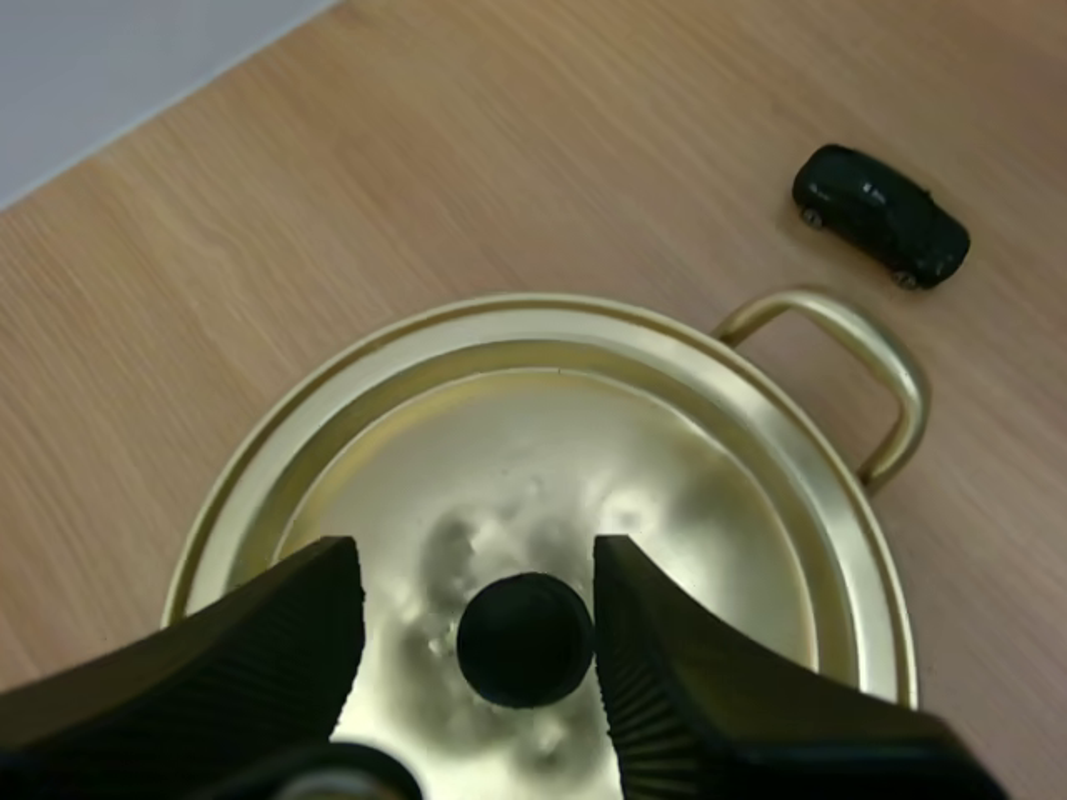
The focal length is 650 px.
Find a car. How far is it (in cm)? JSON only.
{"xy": [881, 212], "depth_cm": 23.6}
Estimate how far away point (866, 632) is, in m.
0.144
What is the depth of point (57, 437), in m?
0.248
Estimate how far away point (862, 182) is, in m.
0.240
